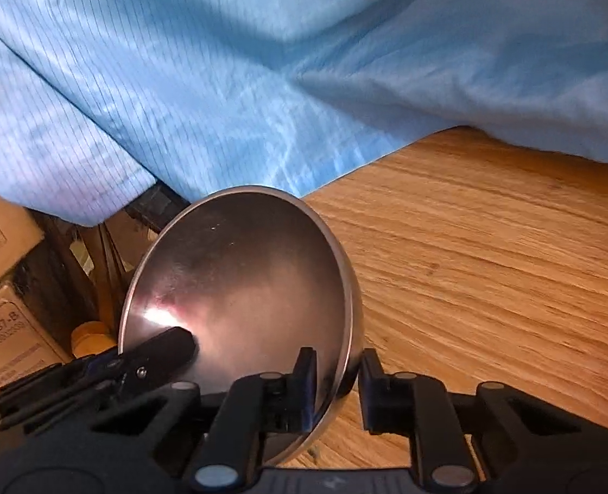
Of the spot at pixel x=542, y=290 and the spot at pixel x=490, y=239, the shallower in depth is the spot at pixel x=542, y=290.
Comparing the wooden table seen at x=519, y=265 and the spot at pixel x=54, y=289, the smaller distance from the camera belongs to the wooden table seen at x=519, y=265.
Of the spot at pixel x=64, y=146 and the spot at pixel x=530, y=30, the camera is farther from the spot at pixel x=64, y=146.
